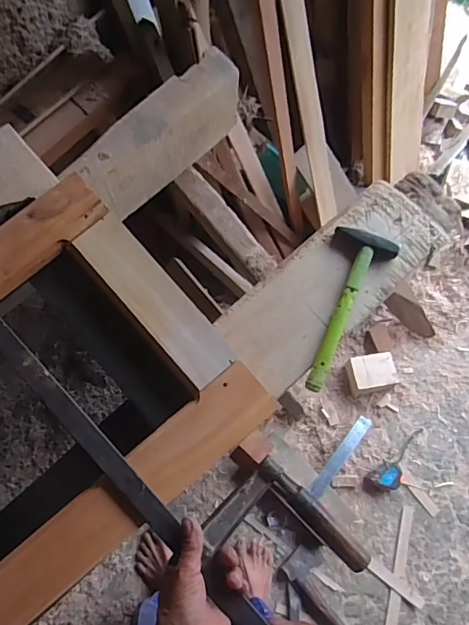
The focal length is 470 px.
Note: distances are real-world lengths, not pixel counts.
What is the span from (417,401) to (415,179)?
0.730 metres

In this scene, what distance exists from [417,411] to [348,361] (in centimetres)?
23.5

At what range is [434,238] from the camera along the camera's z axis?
71.0cm

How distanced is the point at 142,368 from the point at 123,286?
104 millimetres

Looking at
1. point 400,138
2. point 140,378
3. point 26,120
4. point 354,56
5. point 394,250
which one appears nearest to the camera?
point 140,378

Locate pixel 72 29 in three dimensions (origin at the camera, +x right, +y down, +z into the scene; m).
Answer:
(-0.291, -0.495, 0.905)

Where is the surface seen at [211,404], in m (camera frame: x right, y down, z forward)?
(-0.028, 0.110, 0.543)

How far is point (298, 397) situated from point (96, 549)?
2.848 ft

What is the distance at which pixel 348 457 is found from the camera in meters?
1.241

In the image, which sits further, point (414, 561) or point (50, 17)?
point (414, 561)

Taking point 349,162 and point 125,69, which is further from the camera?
point 349,162

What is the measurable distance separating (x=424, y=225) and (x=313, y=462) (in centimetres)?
77.3

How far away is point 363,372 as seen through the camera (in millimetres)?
1276

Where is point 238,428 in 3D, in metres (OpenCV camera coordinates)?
(0.004, 0.137, 0.532)

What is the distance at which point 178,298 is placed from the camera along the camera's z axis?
582 mm

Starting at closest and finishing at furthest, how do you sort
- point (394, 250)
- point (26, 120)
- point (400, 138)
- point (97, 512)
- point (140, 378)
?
point (97, 512) < point (140, 378) < point (394, 250) < point (26, 120) < point (400, 138)

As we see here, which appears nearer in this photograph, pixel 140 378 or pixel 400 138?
pixel 140 378

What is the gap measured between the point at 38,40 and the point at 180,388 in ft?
2.352

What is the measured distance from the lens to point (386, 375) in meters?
1.291

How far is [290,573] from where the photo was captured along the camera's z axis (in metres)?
1.145

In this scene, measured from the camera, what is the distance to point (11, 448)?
107.7cm

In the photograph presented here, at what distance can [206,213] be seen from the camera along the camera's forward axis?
2.751 feet

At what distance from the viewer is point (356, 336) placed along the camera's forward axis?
1.355 metres
